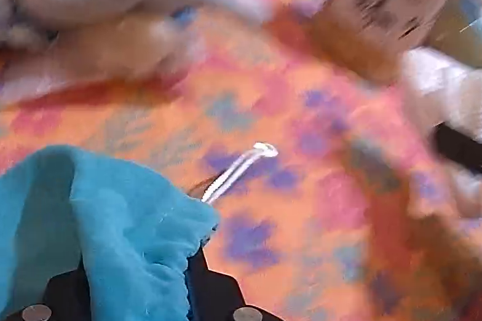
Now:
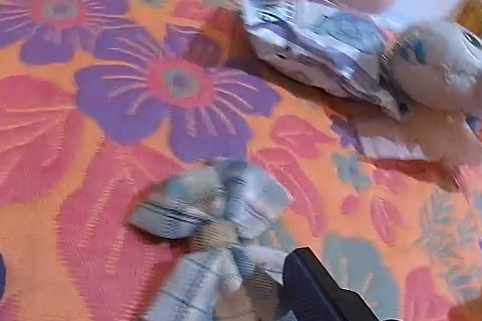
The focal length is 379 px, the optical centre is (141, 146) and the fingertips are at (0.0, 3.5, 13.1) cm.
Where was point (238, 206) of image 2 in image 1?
out of view
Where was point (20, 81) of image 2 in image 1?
out of view
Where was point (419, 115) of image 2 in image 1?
[81, 35]
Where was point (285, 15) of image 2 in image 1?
out of view
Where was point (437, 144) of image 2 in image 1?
[98, 60]
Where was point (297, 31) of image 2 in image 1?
out of view
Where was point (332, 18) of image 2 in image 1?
out of view
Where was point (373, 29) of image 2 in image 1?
out of view
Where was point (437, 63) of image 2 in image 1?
out of view
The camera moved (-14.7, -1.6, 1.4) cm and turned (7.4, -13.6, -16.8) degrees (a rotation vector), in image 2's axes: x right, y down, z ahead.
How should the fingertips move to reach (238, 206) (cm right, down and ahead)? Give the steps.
In image 1: out of view, so can't triangulate
Estimated depth ≈ 13.1 cm
Right of the camera = (x - centre x) × depth / focal length = (238 - 141) × 13.1 / 379 = 3.4 cm
Down from the camera = (y - centre y) × depth / focal length = (206 - 146) × 13.1 / 379 = 2.1 cm
From the fingertips = (right, down, depth) - fingertips = (3.4, 2.1, 13.1) - (0.0, 3.5, 13.1) = (3.4, -1.4, 0.0) cm
Would the fingertips close on that exact spot? maybe
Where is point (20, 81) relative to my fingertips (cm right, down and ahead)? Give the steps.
In image 1: out of view, so can't triangulate
Estimated depth ≈ 17.4 cm
Right of the camera ≈ -5.8 cm
Down from the camera ≈ -3.1 cm
From the fingertips = (right, down, depth) - fingertips = (-5.8, -3.1, 17.4) - (0.0, 3.5, 13.1) = (-5.8, -6.6, 4.3) cm
Would the fingertips close on that exact spot? no
